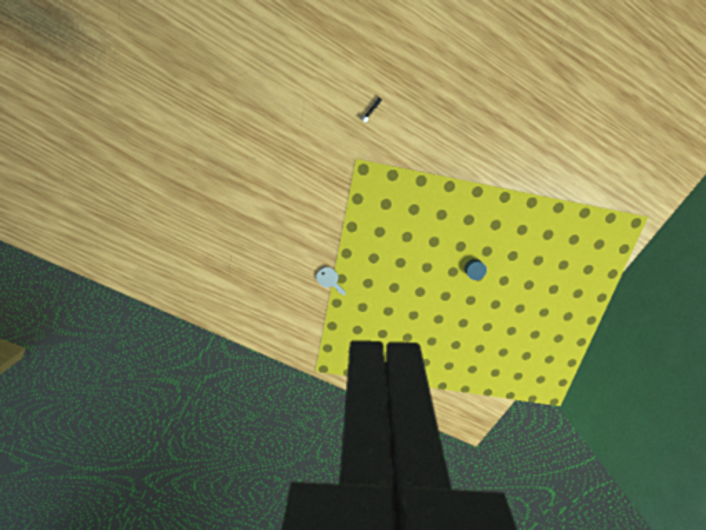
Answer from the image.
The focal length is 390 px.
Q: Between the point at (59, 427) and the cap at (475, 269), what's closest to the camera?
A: The cap at (475, 269)
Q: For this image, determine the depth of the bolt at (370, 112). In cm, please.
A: Roughly 38 cm
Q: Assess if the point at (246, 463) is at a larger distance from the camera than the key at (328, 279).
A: Yes
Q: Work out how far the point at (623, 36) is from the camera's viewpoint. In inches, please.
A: Roughly 14 in
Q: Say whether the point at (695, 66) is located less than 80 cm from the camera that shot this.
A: Yes
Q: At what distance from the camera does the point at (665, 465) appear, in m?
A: Roughly 0.64 m
